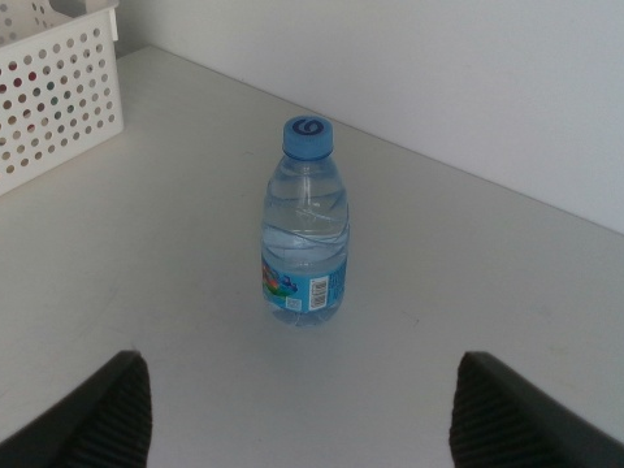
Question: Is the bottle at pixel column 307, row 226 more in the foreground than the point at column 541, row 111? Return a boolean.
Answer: true

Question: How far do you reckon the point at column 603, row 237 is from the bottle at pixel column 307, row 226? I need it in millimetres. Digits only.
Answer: 333

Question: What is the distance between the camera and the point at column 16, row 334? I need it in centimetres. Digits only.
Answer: 44.7

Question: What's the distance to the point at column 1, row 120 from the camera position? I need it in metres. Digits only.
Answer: 0.523

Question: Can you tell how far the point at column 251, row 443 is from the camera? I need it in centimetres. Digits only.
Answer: 39.0

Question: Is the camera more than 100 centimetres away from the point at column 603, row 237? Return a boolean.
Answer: false

